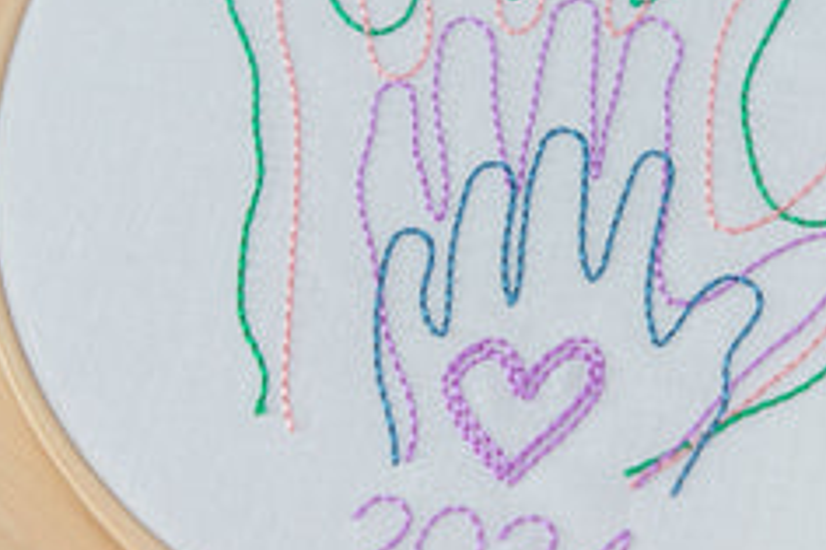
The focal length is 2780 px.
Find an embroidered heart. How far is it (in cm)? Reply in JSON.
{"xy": [526, 394], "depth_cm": 57.8}
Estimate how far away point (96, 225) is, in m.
0.60
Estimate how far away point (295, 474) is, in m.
0.57
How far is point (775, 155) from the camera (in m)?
0.60
